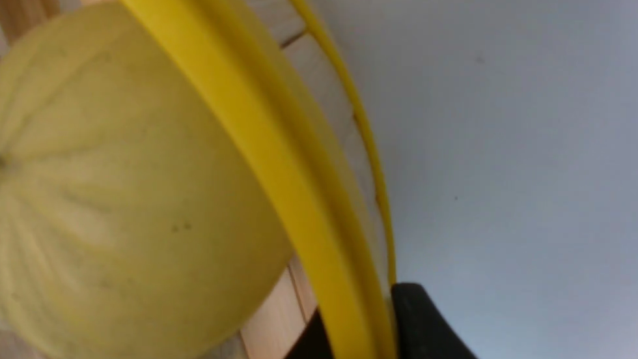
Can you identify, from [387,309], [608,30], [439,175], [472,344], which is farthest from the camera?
[472,344]

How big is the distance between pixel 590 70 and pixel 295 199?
123 mm

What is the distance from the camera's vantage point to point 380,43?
0.541 ft

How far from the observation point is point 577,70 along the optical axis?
16.0cm

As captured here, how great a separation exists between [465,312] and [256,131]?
14.8 centimetres

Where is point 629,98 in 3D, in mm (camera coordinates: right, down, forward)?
(86, -22, 161)

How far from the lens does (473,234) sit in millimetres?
184

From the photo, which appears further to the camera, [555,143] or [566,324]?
[566,324]

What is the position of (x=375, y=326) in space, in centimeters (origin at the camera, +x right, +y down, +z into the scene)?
(0.8, 1.9, 7.8)

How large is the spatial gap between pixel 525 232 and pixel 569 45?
0.058 m

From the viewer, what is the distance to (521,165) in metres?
0.173

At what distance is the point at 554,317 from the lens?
190mm

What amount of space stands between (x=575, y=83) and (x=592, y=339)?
0.287 ft

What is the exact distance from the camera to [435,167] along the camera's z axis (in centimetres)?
17.7

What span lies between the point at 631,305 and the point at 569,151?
0.058 metres

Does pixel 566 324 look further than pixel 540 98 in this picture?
Yes

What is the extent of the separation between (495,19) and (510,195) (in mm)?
53

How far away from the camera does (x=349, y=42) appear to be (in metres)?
0.166

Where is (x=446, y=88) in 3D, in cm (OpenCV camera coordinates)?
(3.7, -2.6, 16.7)

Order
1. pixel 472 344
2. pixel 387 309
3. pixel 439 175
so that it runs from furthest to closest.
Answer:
pixel 472 344
pixel 439 175
pixel 387 309

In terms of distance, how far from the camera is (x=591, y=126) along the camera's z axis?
0.543 feet

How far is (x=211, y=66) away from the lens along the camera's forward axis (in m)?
0.064

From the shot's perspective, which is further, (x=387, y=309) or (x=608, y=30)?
(x=608, y=30)
